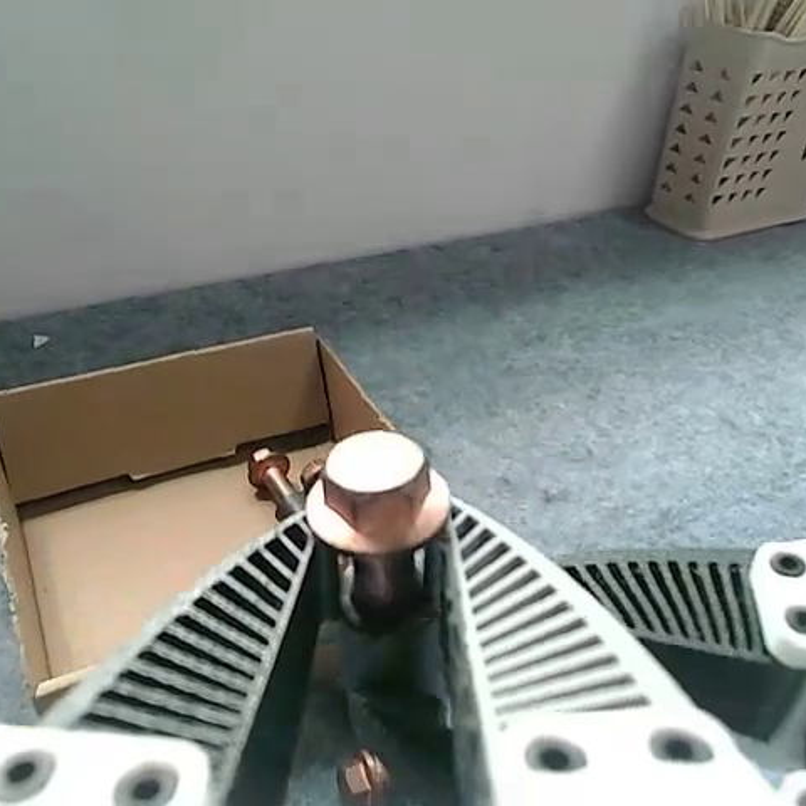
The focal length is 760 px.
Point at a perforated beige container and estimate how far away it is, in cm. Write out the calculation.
Pixel: (764, 99)
Endpoints: (735, 234), (783, 40)
Size in the image = sqrt((783 - 735)**2 + (234 - 40)**2) = 200 px
Actual size ~ 14.8 cm
Depth = focal length * actual size / size in the image = 760 * 14.8 / 200 = 56.2 cm
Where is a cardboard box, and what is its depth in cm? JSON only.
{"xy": [120, 491], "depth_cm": 34.7}
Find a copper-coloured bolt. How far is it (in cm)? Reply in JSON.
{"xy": [361, 776], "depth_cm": 23.8}
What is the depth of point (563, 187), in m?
0.61
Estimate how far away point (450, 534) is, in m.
0.11
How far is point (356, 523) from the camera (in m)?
0.11
